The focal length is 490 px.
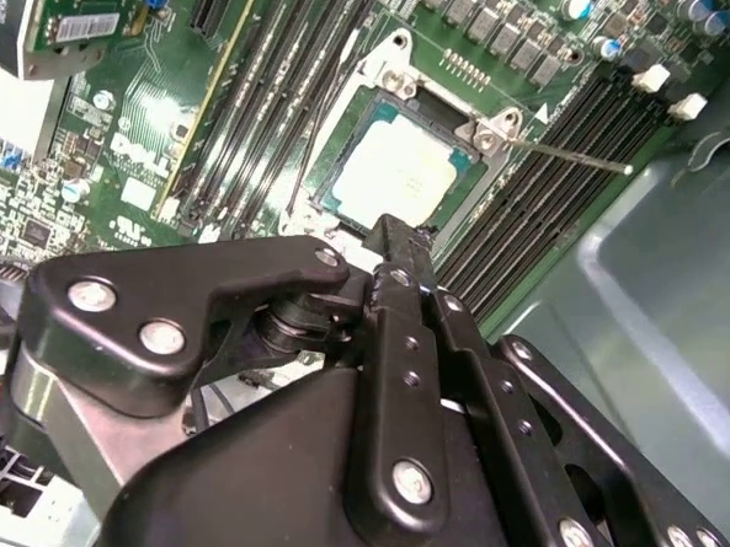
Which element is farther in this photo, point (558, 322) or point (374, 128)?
point (558, 322)

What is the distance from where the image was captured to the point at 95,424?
63 millimetres

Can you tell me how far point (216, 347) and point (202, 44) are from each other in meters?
0.146

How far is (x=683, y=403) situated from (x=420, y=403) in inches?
4.58

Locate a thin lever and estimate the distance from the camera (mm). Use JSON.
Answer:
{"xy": [573, 157], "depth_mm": 160}

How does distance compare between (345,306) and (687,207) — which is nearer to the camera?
(345,306)

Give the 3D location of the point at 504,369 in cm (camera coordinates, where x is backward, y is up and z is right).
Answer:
(-10.0, -2.0, 2.9)

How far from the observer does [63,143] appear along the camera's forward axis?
0.210 meters

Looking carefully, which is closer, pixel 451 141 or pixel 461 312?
pixel 461 312

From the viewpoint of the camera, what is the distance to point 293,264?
0.335ft

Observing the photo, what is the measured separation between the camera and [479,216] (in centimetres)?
22.4

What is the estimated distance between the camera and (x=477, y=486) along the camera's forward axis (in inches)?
3.02

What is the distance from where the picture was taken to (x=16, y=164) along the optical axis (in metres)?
0.212

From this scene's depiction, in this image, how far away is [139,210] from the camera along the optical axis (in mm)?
225

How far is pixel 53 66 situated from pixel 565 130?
0.612 ft

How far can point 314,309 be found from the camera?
4.23 inches

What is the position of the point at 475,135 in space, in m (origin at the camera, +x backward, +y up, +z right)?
(-0.201, 0.057, 0.046)

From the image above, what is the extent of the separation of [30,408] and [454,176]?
17.4 cm
